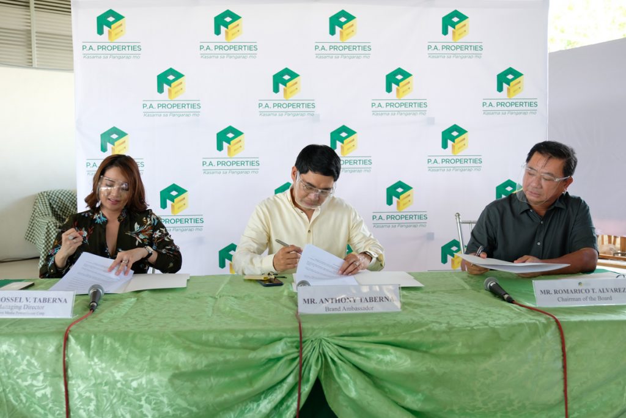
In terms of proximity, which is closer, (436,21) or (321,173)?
(321,173)

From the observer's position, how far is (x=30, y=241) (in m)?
6.17

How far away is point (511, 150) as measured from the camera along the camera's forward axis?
147 inches

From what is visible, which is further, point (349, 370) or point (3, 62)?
point (3, 62)

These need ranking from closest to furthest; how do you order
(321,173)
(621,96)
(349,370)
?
(349,370) → (321,173) → (621,96)

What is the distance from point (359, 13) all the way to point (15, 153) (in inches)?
194

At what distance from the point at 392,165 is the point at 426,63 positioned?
0.82 metres

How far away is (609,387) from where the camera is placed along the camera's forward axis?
1.34 meters

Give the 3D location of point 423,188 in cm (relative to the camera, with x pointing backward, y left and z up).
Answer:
(-370, -86, 16)

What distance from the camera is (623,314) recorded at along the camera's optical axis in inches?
56.8

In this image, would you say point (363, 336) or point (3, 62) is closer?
point (363, 336)

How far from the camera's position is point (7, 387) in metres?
1.25

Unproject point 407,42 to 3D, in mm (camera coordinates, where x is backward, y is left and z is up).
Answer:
(-3621, -718, 1267)

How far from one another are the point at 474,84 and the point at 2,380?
11.4 ft

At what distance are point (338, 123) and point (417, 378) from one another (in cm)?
259

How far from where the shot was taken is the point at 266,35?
11.6 ft

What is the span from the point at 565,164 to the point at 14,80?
6422 mm

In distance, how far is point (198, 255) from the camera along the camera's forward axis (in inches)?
142

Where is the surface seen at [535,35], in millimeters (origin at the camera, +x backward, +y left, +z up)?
(-3686, -1720, 1347)

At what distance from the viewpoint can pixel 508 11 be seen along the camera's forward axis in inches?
145

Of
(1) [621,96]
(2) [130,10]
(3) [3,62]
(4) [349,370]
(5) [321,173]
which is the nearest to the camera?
(4) [349,370]

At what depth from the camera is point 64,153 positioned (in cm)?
648

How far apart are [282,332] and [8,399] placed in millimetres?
736
